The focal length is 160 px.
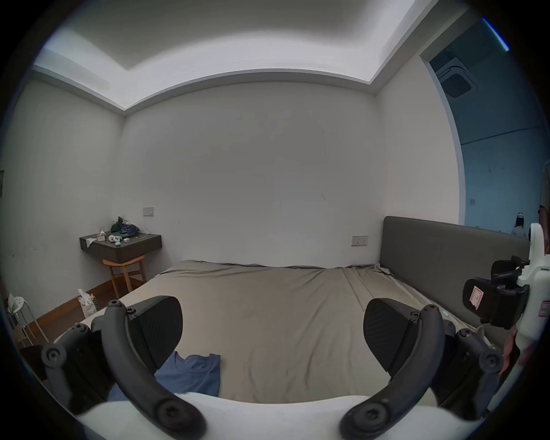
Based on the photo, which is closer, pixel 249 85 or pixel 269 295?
pixel 269 295

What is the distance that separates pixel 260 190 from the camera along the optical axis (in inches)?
54.78

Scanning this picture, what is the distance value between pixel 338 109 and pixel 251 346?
6.294 feet

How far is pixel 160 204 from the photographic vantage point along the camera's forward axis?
1.426 meters

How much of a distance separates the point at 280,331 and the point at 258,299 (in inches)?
12.07

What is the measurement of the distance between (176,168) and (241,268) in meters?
1.166

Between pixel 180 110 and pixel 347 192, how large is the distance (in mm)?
1941

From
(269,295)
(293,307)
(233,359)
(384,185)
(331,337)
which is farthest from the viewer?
(384,185)

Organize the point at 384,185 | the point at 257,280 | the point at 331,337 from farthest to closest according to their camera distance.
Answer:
the point at 384,185 → the point at 257,280 → the point at 331,337

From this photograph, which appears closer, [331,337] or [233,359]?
[233,359]

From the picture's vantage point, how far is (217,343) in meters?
0.521

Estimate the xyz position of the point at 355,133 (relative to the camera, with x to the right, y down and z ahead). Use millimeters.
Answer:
(772, -842, 1309)

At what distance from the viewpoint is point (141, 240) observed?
1179 mm

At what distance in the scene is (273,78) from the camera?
1.219 metres

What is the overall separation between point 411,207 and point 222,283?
62.69 inches

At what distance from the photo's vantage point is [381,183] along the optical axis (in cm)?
135.1

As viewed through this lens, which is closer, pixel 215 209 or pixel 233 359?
pixel 233 359

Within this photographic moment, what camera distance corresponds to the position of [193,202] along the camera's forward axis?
141.6 cm

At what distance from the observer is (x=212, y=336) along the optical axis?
1.837ft

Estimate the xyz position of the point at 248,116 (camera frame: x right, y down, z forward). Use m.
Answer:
(-0.254, -0.982, 1.320)

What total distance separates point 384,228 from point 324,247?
627mm

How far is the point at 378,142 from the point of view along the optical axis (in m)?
1.307

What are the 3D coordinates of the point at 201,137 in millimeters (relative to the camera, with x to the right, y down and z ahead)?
(-717, -815, 1349)
